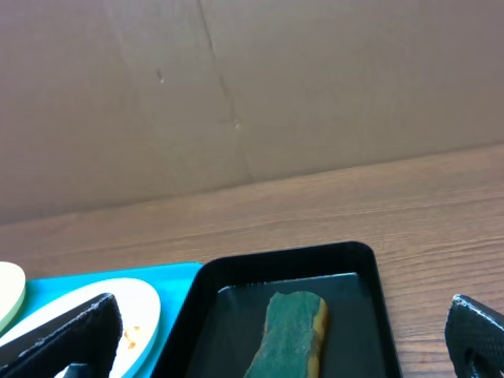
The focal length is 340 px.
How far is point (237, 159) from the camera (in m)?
0.634
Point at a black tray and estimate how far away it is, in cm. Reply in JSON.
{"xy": [213, 341], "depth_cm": 32.1}
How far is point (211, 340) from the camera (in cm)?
32.3
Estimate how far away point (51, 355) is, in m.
0.068
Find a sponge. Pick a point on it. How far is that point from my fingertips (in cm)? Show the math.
Where the fingertips would meet: pixel (280, 312), depth ≈ 9.5 cm
Sponge: pixel (288, 353), depth ≈ 26.3 cm
Ahead = object depth − fingertip depth = 26.3 − 9.5 = 16.8 cm
Right of the fingertips ≈ 0.5 cm
Down from the fingertips ≈ 9.4 cm
Distance = √(ahead² + right² + down²) = √(16.8² + 0.5² + 9.4²) = 19.3 cm
